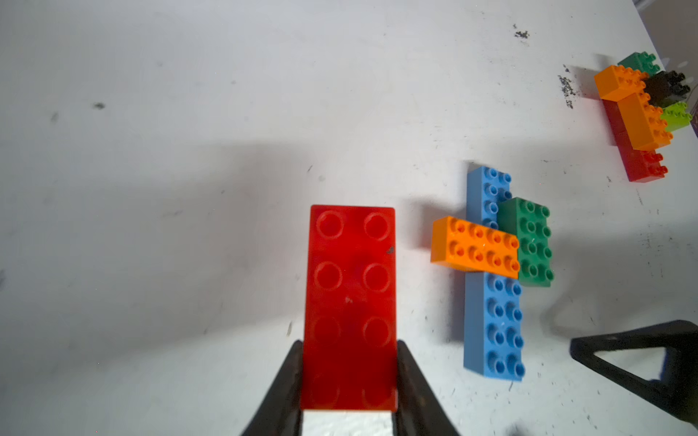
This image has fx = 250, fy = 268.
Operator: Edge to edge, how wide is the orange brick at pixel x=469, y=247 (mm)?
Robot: 33 mm
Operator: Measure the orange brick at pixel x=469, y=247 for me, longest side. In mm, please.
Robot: 67 mm
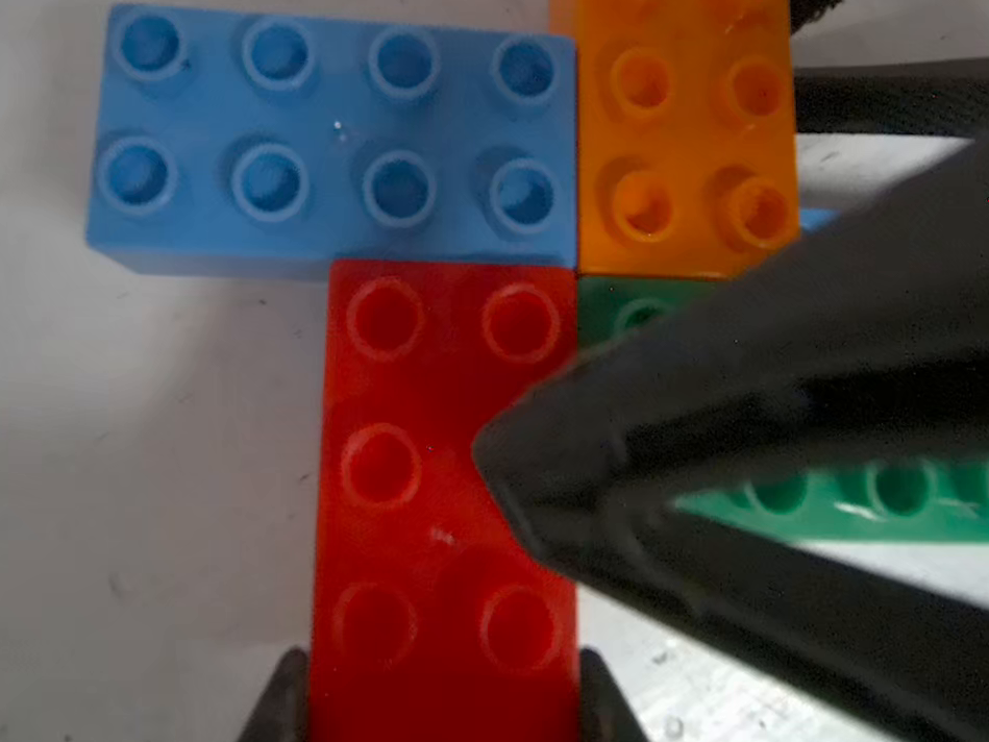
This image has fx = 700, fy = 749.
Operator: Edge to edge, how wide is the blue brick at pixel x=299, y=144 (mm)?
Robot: 30 mm
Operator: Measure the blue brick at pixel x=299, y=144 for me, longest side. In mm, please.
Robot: 60 mm
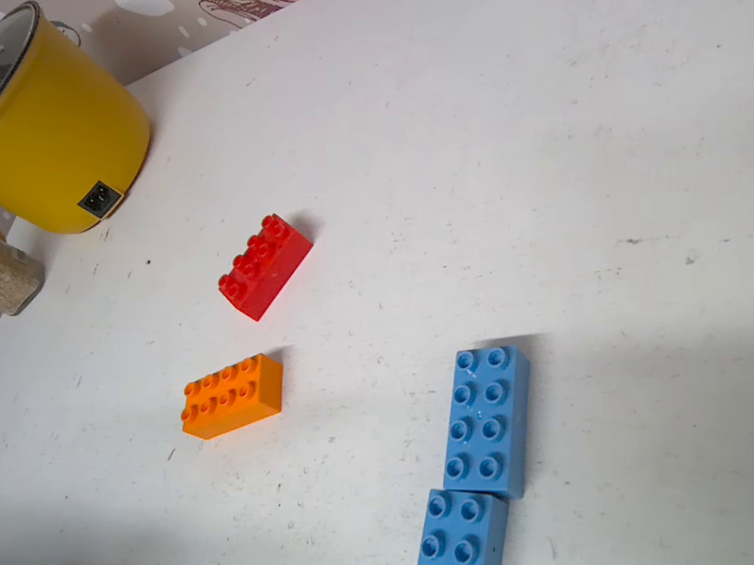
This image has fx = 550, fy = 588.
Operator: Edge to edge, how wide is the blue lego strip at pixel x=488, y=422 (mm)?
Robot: 35 mm
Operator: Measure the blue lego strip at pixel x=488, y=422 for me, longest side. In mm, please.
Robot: 62 mm
